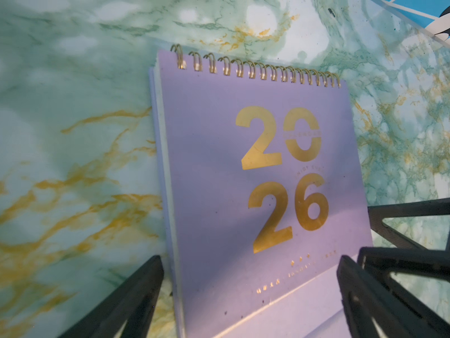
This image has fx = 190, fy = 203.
> In a top-to-bottom list of what's in the photo, would the lilac calendar be placed after the spiral binding?
yes
> Assuming x increases rightward, does the spiral binding have a smaller x-coordinate than the image's centre pixel?
no
> In a left-right flipped copy of this image, is the spiral binding to the left or right of the gripper?
left
> If a printer prints this photo starting from its top edge, which of the lilac calendar or the spiral binding gets printed first?
the spiral binding
